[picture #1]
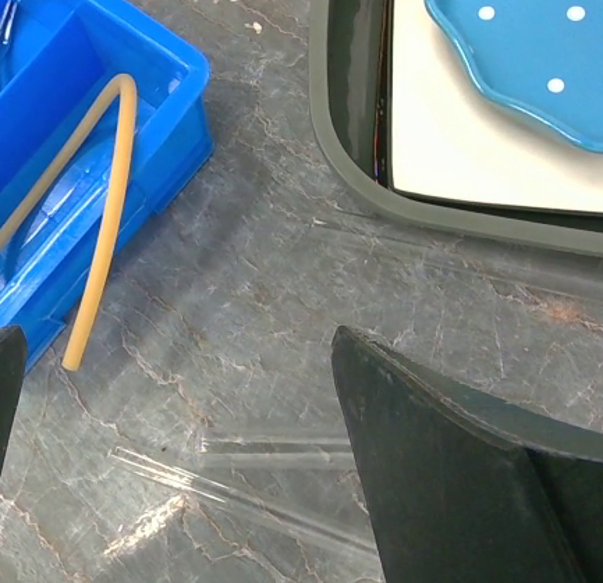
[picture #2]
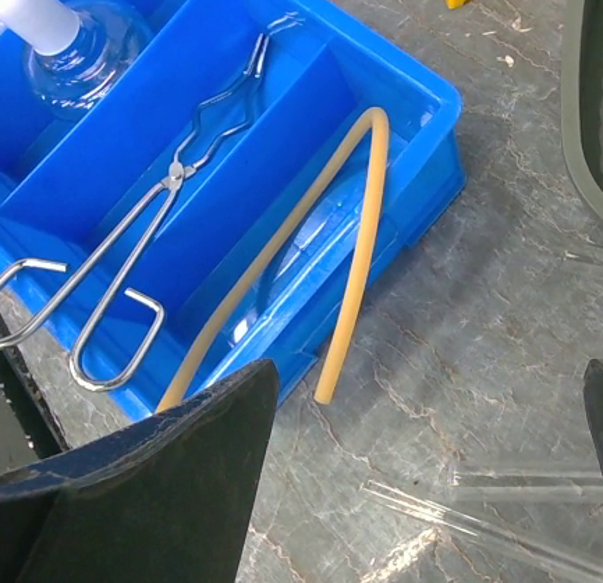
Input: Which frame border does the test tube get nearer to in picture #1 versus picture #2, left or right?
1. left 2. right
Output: 1. left
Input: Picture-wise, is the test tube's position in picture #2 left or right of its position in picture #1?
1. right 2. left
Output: 1. right
